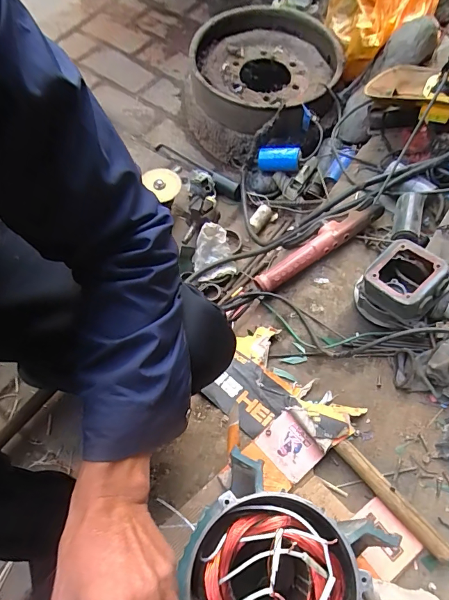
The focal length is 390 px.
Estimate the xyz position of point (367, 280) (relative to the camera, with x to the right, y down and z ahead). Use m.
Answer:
(0.243, -0.026, 0.664)

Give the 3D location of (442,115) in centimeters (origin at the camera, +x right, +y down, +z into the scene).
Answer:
(44.0, -35.7, 83.7)

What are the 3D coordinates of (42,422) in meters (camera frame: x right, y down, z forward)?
(-0.378, 0.262, 0.793)

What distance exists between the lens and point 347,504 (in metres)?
0.541

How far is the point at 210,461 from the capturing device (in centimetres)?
57.9

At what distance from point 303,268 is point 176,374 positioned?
0.482 metres

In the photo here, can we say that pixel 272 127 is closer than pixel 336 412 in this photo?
No

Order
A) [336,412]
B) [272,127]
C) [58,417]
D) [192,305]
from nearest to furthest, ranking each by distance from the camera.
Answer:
1. [192,305]
2. [336,412]
3. [58,417]
4. [272,127]

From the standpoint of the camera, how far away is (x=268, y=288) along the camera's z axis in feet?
2.446

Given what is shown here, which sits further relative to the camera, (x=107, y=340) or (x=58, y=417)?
(x=58, y=417)

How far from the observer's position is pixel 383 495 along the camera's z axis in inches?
20.47

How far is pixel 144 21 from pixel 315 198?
3.634ft

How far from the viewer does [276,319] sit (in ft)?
2.404

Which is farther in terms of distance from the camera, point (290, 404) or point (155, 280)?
point (290, 404)

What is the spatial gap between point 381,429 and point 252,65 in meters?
1.231

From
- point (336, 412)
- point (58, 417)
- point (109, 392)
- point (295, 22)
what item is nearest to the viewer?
point (109, 392)

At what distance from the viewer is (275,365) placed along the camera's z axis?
2.196ft

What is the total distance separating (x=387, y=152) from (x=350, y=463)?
27.75 inches

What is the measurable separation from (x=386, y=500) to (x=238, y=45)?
1.324 m

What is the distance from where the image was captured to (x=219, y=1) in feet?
5.492

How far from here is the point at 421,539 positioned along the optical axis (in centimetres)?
48.8

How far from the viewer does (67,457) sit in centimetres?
75.4

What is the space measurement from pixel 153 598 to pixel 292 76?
1.310 metres
